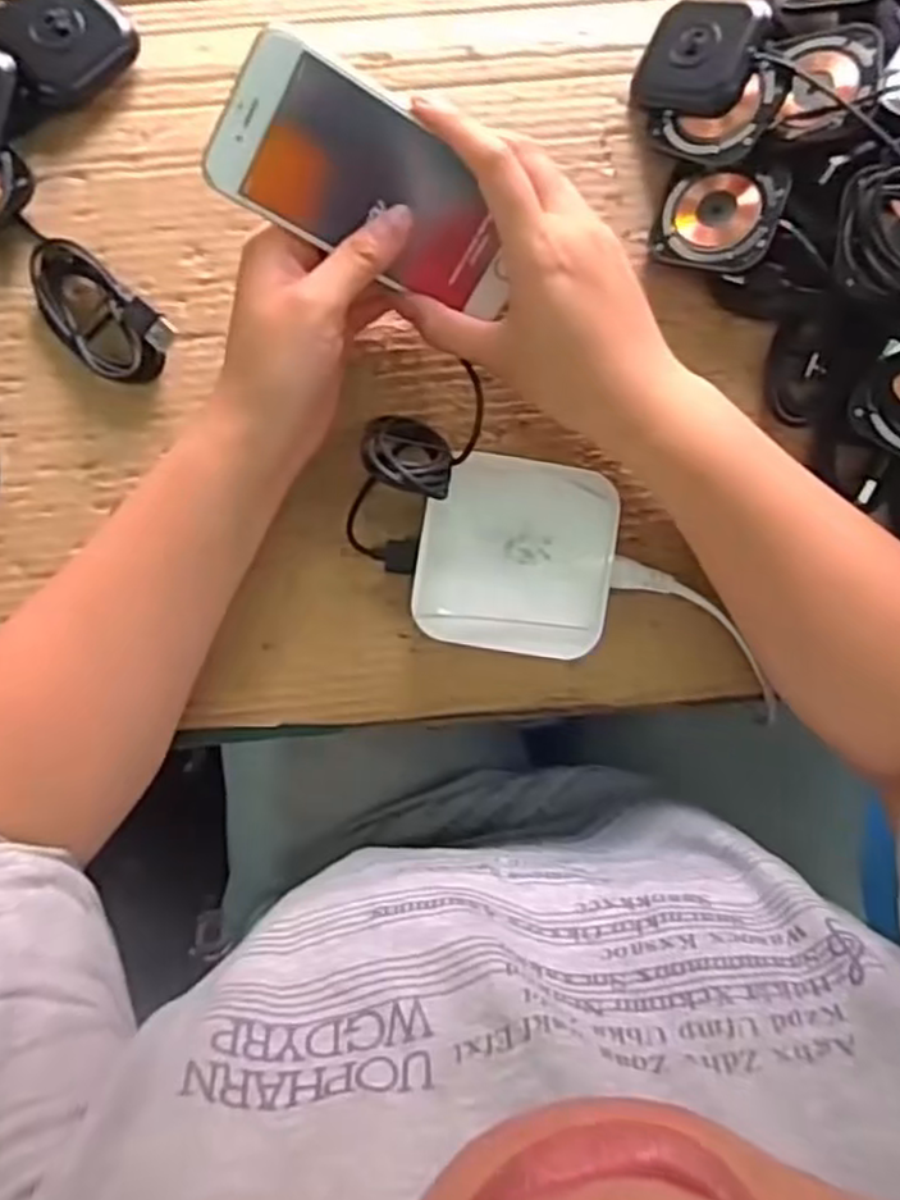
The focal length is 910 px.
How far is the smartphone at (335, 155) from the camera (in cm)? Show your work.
Edges: (213, 129), (506, 285)
Real span across the view ≈ 13.7 cm
Span in the image = √((506 - 213)² + (285 - 129)²) = 332 px
Distance = focal length × real span / span in the image = 910 × 13.7 / 332 = 37.6 cm
